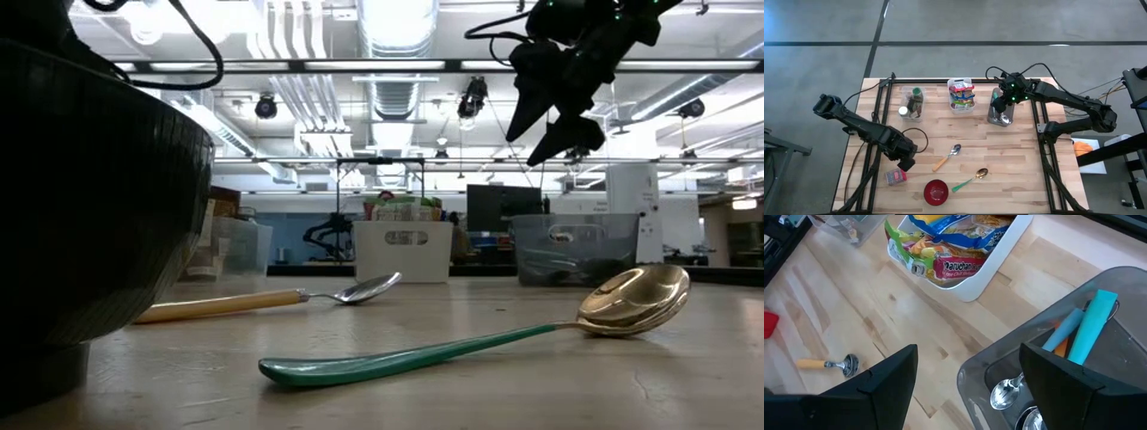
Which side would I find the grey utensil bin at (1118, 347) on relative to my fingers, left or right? right
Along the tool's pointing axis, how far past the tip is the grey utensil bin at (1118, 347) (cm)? 10.0 cm
